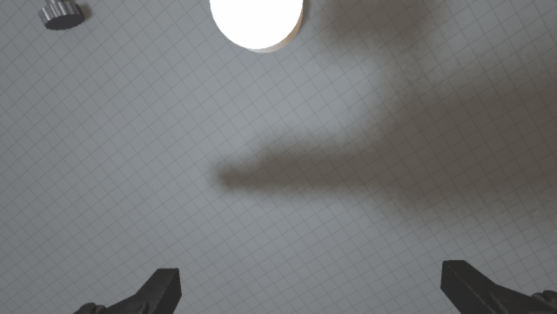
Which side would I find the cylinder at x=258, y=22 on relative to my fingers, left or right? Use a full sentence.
To bring the tool in line with the cylinder at x=258, y=22, nudge it left.
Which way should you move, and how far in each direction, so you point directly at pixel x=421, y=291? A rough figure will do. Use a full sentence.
Getting the TCP in line with pixel x=421, y=291 takes 97mm right and 77mm down.
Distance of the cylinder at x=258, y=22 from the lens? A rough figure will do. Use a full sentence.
The cylinder at x=258, y=22 appears at a camera distance of 172mm.
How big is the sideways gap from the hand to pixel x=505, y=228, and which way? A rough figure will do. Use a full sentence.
The horizontal offset in the image from the tool tip to pixel x=505, y=228 is 149mm right.
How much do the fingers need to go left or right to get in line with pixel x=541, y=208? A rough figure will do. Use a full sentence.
The left-right offset of pixel x=541, y=208 with respect to the end effector is 171mm right.
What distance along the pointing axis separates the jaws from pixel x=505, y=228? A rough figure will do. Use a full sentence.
Along where the gripper points, the separation between its tips and pixel x=505, y=228 is 95mm.
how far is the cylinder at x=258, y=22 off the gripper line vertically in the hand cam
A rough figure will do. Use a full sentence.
In the end effector frame, the vertical misalignment between the approach axis and the cylinder at x=258, y=22 is 111mm up.
